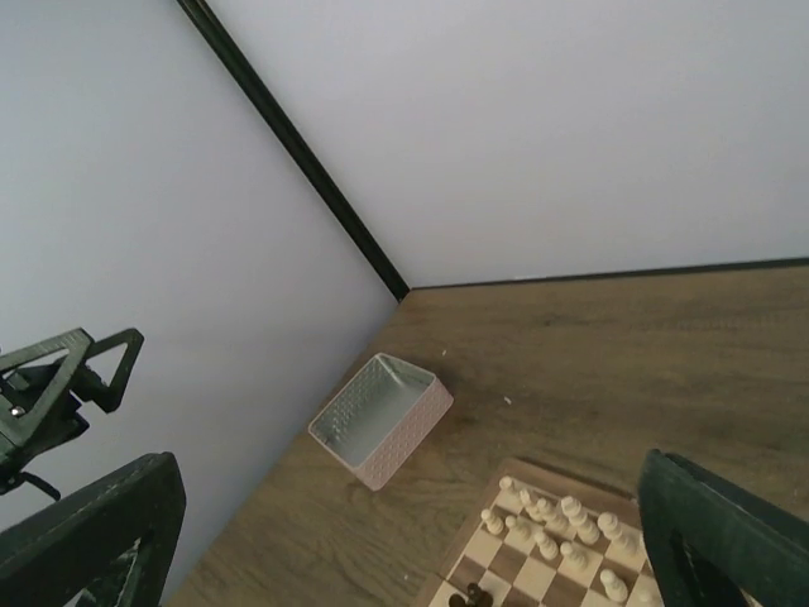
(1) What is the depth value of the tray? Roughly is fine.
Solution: ~671 millimetres
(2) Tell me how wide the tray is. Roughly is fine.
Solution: ~192 millimetres
